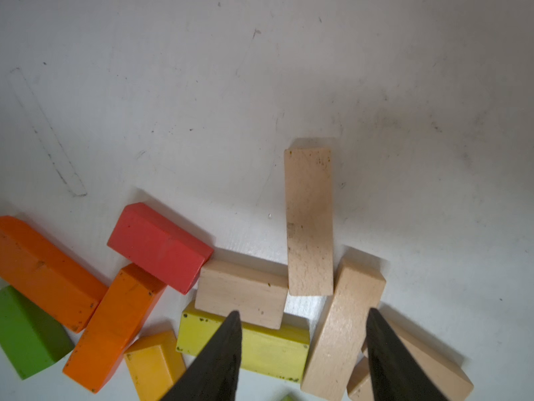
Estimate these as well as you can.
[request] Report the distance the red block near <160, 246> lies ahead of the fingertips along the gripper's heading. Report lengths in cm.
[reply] 5 cm
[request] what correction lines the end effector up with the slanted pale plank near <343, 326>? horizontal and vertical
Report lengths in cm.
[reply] right by 3 cm; down by 6 cm
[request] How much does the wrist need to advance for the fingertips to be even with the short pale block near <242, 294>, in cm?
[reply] 5 cm
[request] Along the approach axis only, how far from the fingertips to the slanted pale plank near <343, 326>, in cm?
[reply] 4 cm
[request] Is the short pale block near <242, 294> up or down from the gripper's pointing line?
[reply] down
